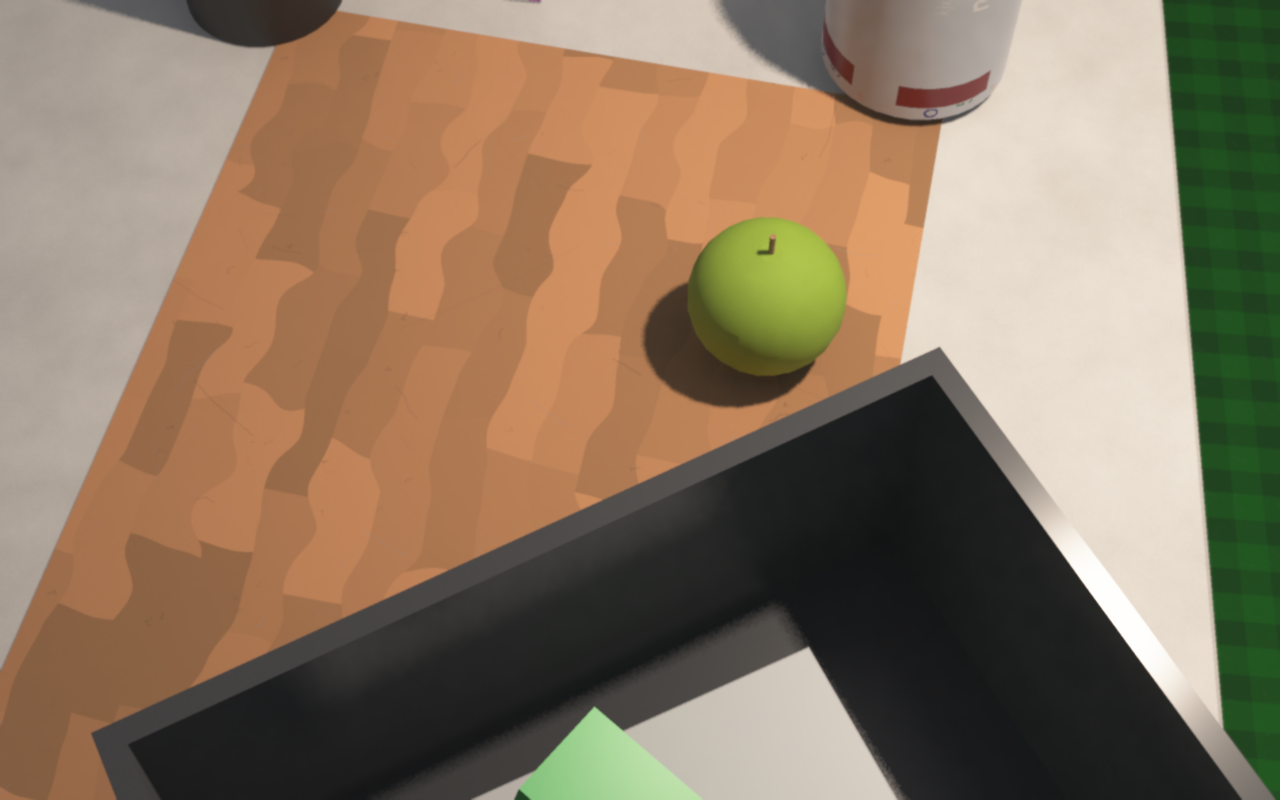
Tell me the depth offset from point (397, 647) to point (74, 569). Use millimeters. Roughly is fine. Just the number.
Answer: 129
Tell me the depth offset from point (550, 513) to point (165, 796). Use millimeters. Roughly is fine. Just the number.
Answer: -140
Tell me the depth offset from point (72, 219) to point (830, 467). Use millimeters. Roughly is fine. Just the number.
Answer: -168
